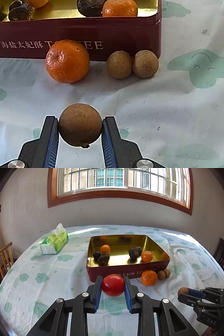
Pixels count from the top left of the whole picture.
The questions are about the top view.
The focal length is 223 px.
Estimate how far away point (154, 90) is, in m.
0.183
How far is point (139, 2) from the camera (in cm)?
29.5
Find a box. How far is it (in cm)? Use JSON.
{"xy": [26, 36], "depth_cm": 22.9}
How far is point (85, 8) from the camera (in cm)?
27.5
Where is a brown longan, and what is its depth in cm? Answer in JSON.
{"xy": [80, 124], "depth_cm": 11.0}
